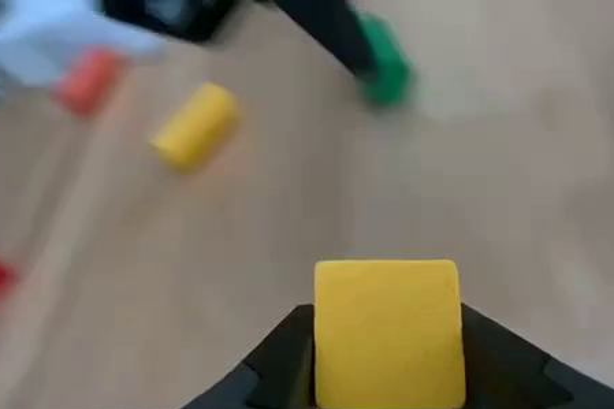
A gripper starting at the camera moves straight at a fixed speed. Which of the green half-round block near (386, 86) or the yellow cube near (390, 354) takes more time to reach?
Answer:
the green half-round block
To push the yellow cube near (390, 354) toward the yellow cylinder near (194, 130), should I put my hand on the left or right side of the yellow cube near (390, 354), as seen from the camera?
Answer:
right
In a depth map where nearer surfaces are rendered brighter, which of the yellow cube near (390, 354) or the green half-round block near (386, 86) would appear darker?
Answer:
the green half-round block
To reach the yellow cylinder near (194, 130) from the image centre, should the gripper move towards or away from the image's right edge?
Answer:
away from
